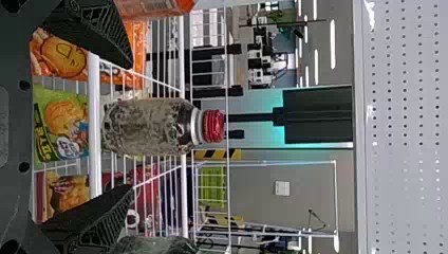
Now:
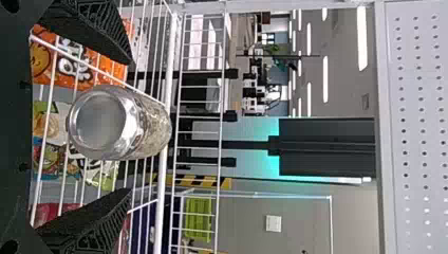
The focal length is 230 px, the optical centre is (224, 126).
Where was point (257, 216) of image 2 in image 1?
[267, 182]
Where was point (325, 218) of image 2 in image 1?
[331, 181]
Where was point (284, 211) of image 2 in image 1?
[292, 176]
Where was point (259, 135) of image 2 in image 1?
[264, 108]
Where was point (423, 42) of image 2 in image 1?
[392, 24]
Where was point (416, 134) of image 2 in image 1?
[384, 103]
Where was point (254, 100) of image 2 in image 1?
[260, 71]
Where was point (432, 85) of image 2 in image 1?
[399, 61]
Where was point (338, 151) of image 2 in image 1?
[339, 118]
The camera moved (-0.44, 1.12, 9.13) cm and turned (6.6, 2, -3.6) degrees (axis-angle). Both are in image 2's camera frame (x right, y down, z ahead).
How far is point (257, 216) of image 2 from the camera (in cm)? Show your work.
In image 1: (267, 182)
Lens distortion: small
Corrected for the turn = (267, 182) rotated by (-6.6, -2, 3.6) degrees = (256, 213)
Parallax in y = 213 - 216 = -3 px, too small to triangulate
Estimated depth ≈ 187.1 cm
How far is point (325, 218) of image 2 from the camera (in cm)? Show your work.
In image 1: (331, 181)
Lens distortion: small
Corrected for the turn = (331, 181) rotated by (-6.6, -2, 3.6) degrees = (321, 215)
Parallax in x = 321 - 325 = -4 px, too small to triangulate
Estimated depth ≈ 176.0 cm
